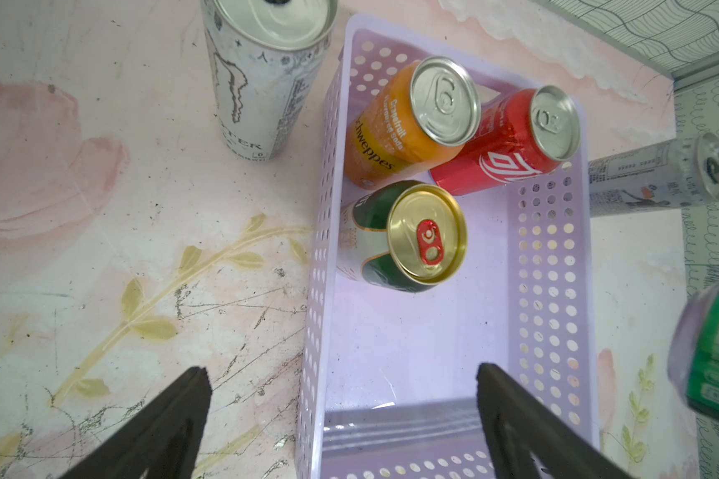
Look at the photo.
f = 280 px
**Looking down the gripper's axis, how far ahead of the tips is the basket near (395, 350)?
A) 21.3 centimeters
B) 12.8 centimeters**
B) 12.8 centimeters

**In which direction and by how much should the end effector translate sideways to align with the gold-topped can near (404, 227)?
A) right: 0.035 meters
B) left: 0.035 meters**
A) right: 0.035 meters

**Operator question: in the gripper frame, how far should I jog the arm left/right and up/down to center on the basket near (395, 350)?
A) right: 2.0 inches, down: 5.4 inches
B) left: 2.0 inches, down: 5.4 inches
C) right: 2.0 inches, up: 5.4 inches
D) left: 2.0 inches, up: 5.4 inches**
A) right: 2.0 inches, down: 5.4 inches

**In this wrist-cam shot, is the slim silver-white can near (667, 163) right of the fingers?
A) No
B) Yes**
B) Yes

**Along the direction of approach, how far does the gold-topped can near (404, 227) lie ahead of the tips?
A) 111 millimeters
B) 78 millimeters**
B) 78 millimeters

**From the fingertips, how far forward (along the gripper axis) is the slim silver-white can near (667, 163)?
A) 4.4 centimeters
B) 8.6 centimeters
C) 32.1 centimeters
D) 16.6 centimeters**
D) 16.6 centimeters

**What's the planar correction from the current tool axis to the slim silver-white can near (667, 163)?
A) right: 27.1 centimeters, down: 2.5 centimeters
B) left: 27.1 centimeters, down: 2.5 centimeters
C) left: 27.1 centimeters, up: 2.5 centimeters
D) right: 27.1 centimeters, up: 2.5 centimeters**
D) right: 27.1 centimeters, up: 2.5 centimeters

